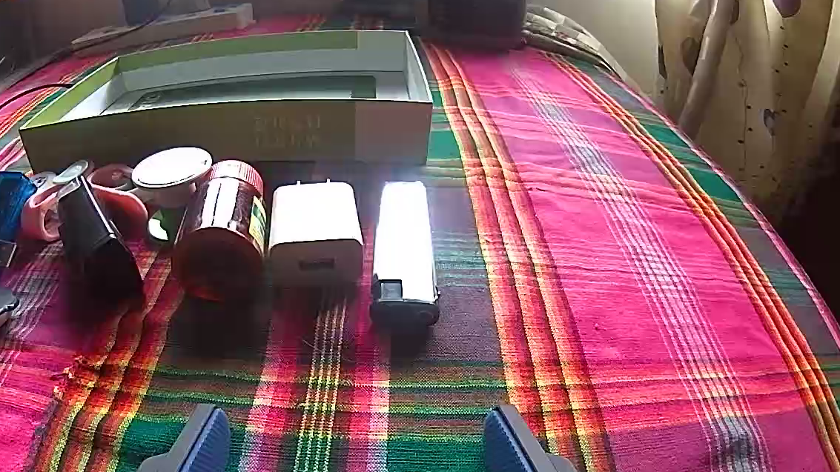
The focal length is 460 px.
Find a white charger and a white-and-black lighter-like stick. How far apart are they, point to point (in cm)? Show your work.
White charger: pixel (314, 234), depth ≈ 15.4 cm
White-and-black lighter-like stick: pixel (403, 253), depth ≈ 16.4 cm
Offset across the image ≈ 3.2 cm
Depth offset = 16.4 − 15.4 = 1.0 cm
Straight-line distance = √(offset across the image² + depth offset²) = √(3.2² + 1.0²) = 3.4 cm
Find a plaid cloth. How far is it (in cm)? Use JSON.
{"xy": [614, 260], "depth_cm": 17.7}
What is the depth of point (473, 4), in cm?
38.3
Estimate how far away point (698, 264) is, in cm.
17.5
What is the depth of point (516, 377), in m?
0.136
